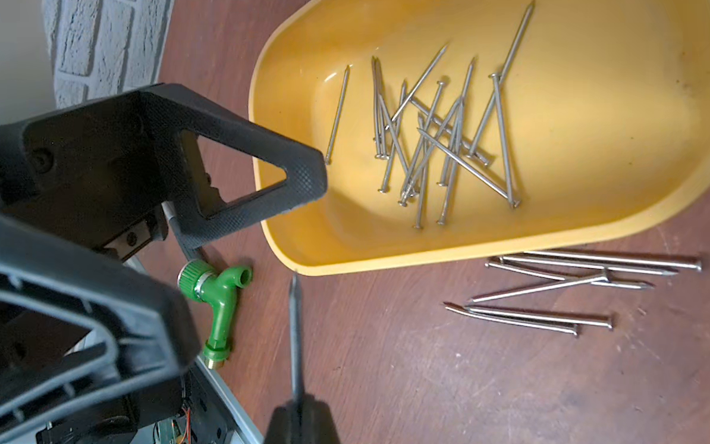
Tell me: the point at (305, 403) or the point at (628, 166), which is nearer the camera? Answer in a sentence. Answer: The point at (305, 403) sits closer.
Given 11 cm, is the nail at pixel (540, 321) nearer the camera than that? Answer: No
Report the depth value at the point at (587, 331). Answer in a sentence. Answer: I'd estimate 22.9 cm.
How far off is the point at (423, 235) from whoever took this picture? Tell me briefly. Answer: Roughly 27.3 cm from the viewpoint.
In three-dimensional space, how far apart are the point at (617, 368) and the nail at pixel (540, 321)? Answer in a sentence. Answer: They're about 3.7 cm apart.
